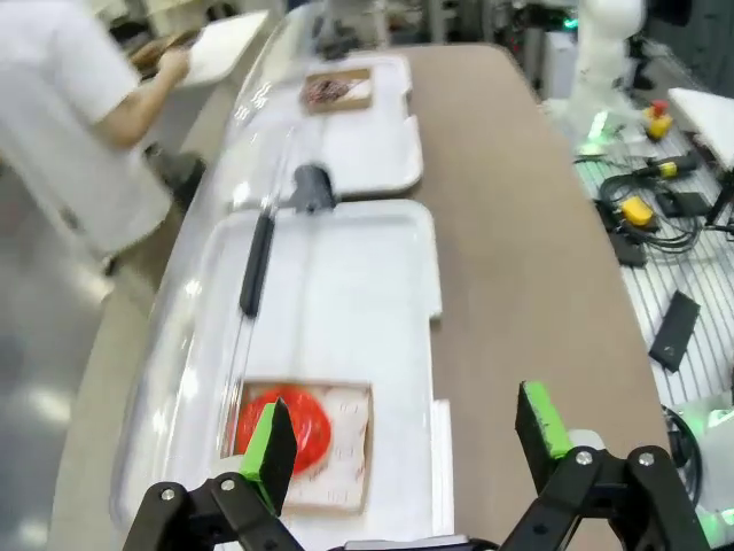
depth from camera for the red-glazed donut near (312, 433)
I'd estimate 37.7cm.

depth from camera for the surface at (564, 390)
I'd estimate 41.7cm.

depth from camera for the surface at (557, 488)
I'd estimate 7.8cm.

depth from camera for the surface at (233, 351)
I'd estimate 44.4cm.

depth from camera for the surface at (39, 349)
I'd estimate 132.7cm.

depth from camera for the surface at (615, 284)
I'd estimate 50.2cm.

